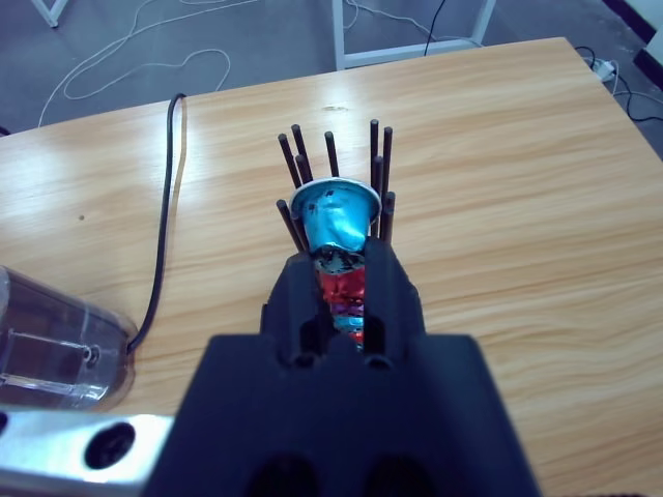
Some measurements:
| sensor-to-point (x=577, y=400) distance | 10.2in. |
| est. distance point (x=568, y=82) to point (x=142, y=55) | 89.3in. |
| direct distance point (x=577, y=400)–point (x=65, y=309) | 16.5in. |
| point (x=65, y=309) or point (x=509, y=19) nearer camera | Point (x=65, y=309). |
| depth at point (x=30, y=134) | 17.3in. |
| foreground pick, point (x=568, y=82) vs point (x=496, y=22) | Point (x=568, y=82). |
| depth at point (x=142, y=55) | 71.1in. |
